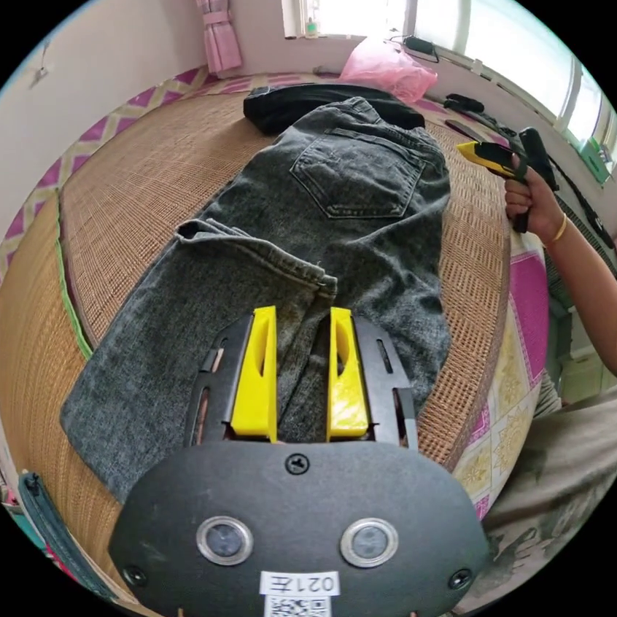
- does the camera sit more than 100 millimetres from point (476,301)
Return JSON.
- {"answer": true}
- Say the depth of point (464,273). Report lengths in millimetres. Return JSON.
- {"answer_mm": 257}
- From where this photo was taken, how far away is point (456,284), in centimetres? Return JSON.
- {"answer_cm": 25.1}
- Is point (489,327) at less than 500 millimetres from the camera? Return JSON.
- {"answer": true}
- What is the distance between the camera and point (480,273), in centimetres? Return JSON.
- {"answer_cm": 25.7}
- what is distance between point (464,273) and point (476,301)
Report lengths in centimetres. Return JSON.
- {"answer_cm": 4.6}
